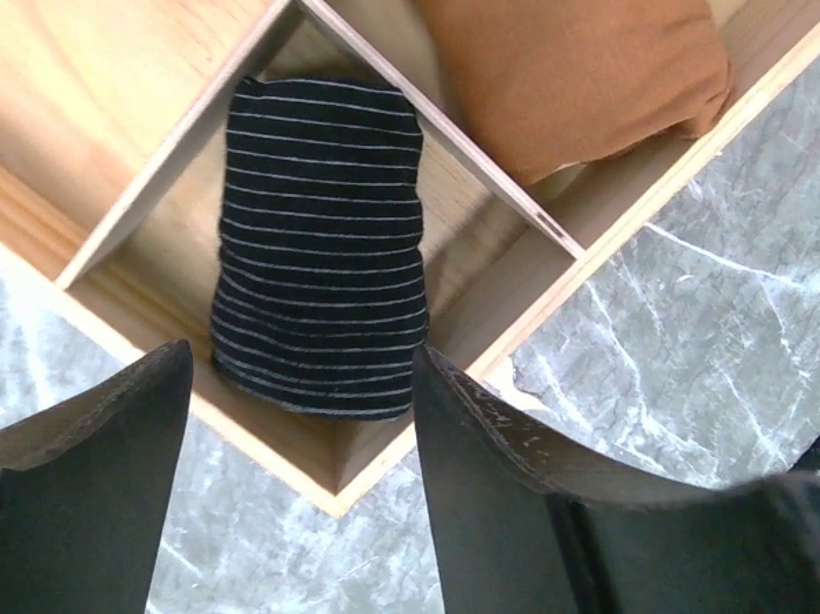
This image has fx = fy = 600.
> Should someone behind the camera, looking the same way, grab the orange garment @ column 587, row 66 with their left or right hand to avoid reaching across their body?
right
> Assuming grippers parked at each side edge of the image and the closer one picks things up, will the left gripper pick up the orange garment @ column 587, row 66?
no
